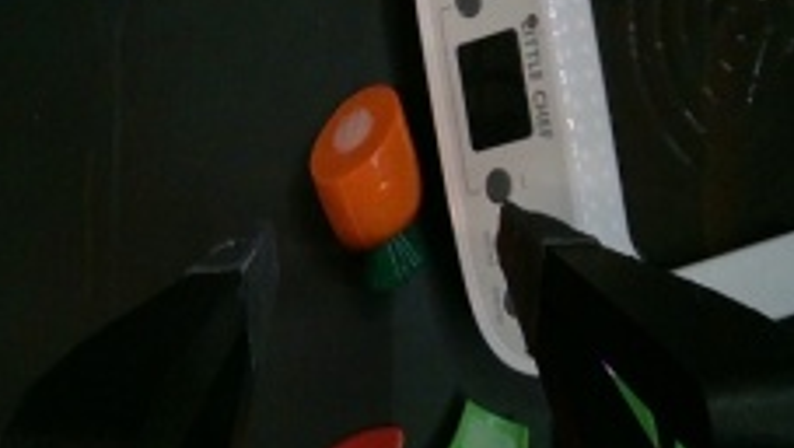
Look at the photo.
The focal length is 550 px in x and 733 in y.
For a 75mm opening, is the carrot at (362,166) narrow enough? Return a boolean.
true
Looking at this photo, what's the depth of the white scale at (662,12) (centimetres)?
18.9cm
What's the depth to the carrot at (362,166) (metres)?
0.178m
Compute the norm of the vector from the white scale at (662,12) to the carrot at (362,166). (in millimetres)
112mm
